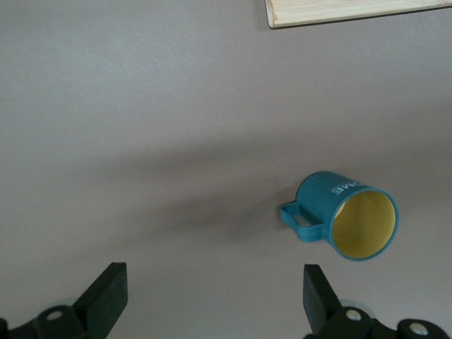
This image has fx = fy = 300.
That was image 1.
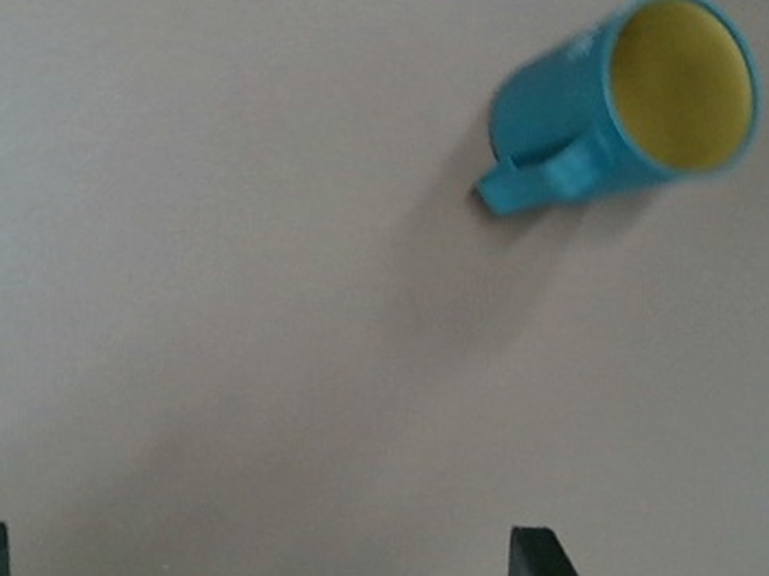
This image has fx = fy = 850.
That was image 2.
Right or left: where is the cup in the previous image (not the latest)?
right

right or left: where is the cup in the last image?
right

